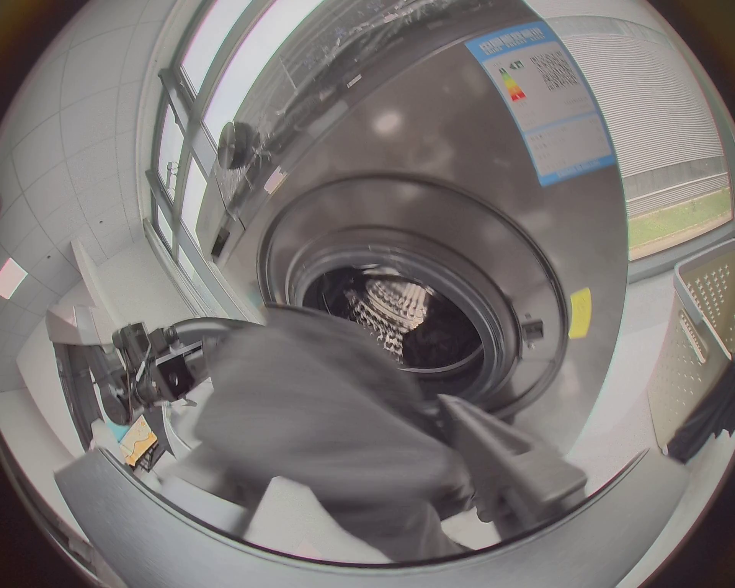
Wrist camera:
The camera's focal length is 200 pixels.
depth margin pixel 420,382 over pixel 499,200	10.5 in
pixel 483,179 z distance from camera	4.4 in
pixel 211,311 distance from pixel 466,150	126.4 in
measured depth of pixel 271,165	6.6 in
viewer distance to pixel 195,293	89.1 in
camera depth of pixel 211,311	92.3 in
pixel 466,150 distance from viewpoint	4.2 in
